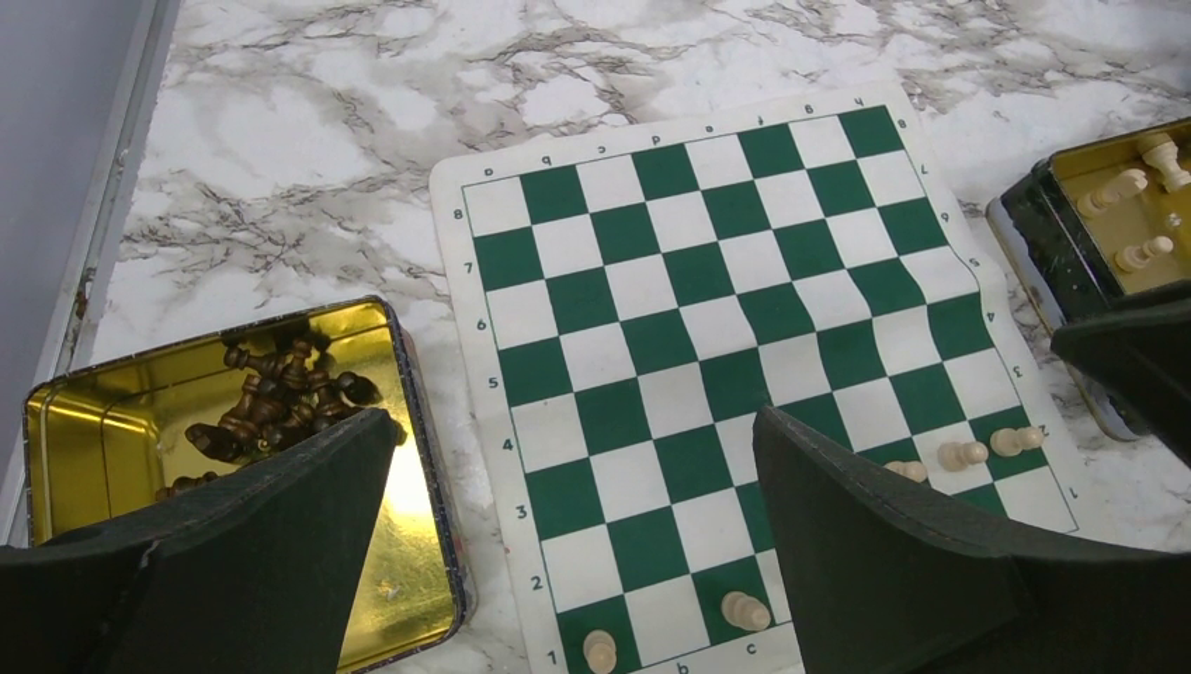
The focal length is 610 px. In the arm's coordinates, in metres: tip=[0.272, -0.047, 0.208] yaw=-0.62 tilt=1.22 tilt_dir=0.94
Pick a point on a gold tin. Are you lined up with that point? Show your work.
Gold tin: pixel (110, 414)
Spot straight below the gripper: (564, 499)
Gap right in the picture: about -0.238 m
Gap up in the picture: about 0.039 m
Picture right, in the arm's axes = (cos(yaw), sin(yaw)) = (cos(-0.62), sin(-0.62)) = (0.814, -0.581)
Picture up, in the arm's axes = (-sin(yaw), cos(yaw)) = (0.581, 0.814)
Move = gap right * picture right + gap up * picture up = -0.238 * (0.814, -0.581) + 0.039 * (0.581, 0.814) = (-0.171, 0.170) m
Target = tip + move = (0.272, -0.047) + (-0.171, 0.170) = (0.101, 0.123) m
Distance to move = sqrt((-0.171)^2 + 0.170^2) = 0.241 m
Lined up (within 0.02 m)? 0.241 >= 0.02, so no
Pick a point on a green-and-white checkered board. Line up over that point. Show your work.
Green-and-white checkered board: pixel (716, 266)
Spot straight below the gripper: (564, 499)
Gap right in the picture: about 0.092 m
Gap up in the picture: about 0.140 m
Picture right, in the arm's axes = (cos(yaw), sin(yaw)) = (cos(-0.62), sin(-0.62)) = (0.814, -0.581)
Picture up, in the arm's axes = (-sin(yaw), cos(yaw)) = (0.581, 0.814)
Move = gap right * picture right + gap up * picture up = 0.092 * (0.814, -0.581) + 0.140 * (0.581, 0.814) = (0.156, 0.061) m
Target = tip + move = (0.272, -0.047) + (0.156, 0.061) = (0.428, 0.014) m
Distance to move = sqrt(0.156^2 + 0.061^2) = 0.168 m
Lined up to begin with (within 0.02 m)? 0.168 >= 0.02, so no
